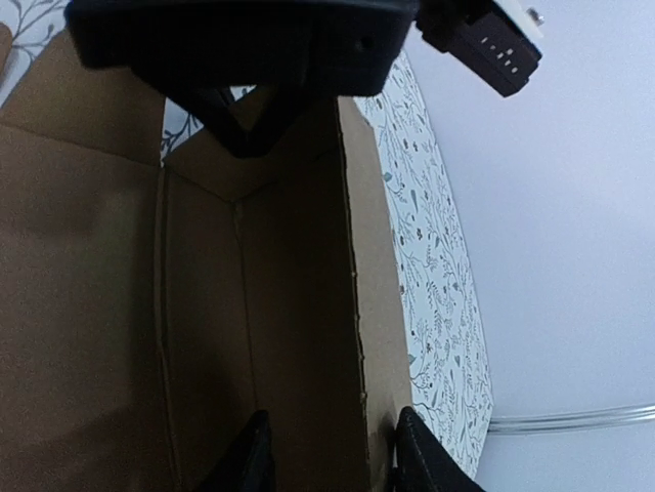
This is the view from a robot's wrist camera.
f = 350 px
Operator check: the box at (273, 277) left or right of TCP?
Left.

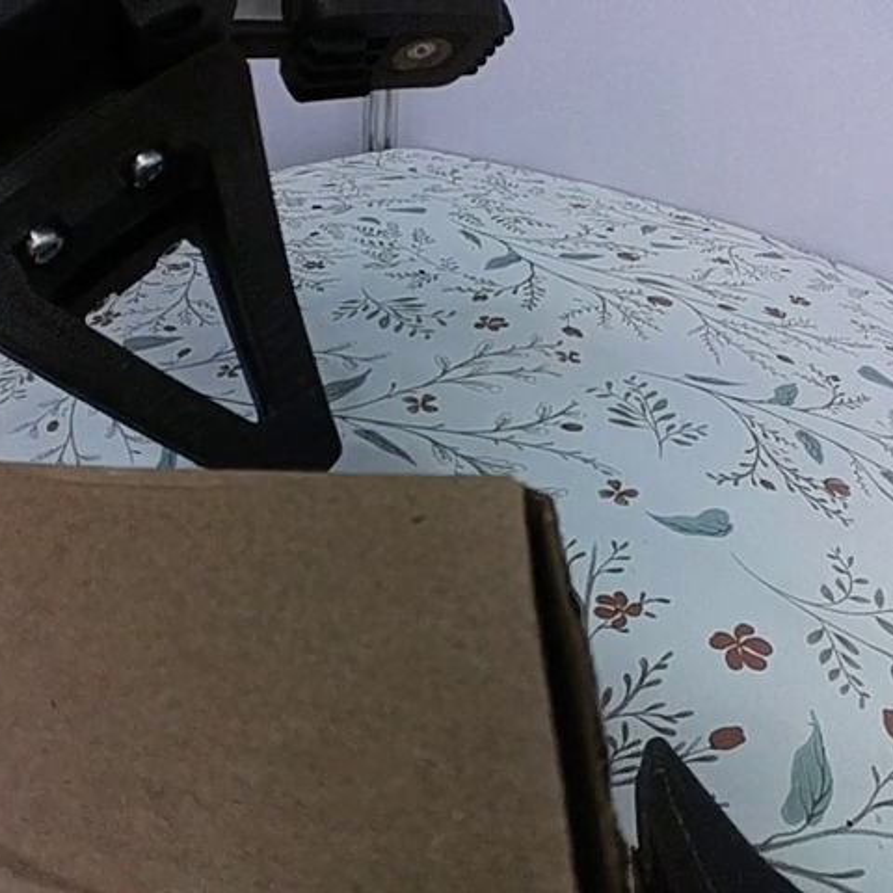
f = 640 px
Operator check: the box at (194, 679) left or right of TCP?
Left.

